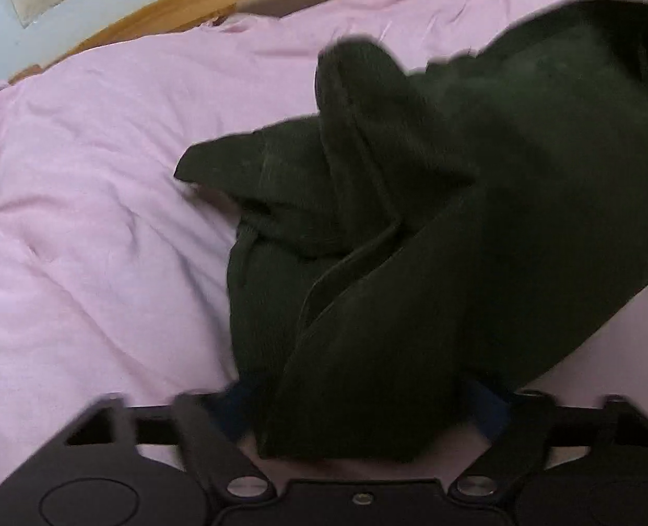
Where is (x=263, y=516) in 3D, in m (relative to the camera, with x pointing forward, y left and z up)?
(0.052, 0.010, -0.039)

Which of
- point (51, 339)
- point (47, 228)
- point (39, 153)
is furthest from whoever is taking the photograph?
point (39, 153)

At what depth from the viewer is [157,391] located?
0.177 metres

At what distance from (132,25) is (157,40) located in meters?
0.099

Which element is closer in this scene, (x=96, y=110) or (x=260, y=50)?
(x=96, y=110)

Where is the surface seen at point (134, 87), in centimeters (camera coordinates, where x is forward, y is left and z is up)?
(34.5, 19.6, 17.9)

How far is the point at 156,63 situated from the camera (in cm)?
37.3

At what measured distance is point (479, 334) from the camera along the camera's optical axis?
0.455 ft

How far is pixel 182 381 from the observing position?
18.2 cm

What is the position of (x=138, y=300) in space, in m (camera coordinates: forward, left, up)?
(0.208, 0.106, -0.020)

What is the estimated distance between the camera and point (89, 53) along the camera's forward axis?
360 mm

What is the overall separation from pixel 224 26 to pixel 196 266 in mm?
356

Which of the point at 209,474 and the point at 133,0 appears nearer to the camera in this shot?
the point at 209,474

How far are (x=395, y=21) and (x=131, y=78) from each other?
0.335 metres

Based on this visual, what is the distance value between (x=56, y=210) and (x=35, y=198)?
0.101 feet

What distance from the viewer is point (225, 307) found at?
0.233 m

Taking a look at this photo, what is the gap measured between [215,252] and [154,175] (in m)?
0.089

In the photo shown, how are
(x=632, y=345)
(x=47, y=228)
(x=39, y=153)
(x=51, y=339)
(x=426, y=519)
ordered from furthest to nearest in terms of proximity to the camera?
(x=39, y=153) → (x=47, y=228) → (x=51, y=339) → (x=632, y=345) → (x=426, y=519)

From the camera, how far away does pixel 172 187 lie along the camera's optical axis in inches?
11.21

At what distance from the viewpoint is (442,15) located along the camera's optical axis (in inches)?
17.44

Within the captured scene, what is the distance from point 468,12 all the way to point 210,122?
0.375 metres

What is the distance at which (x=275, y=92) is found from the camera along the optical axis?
0.386 meters

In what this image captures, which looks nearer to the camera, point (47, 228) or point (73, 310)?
point (73, 310)
